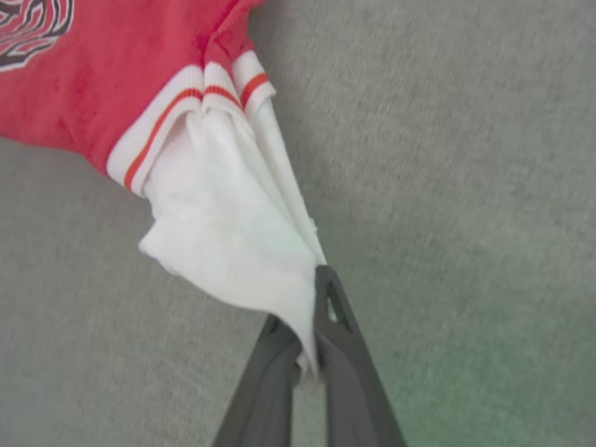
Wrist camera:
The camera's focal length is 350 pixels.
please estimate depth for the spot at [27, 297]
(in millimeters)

181 mm

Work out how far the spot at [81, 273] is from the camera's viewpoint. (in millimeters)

172 mm

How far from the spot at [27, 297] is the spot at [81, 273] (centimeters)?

3.9 cm

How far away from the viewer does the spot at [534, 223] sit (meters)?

0.124 m

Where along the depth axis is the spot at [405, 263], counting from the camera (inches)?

5.2 in

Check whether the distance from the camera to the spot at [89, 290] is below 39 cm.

yes

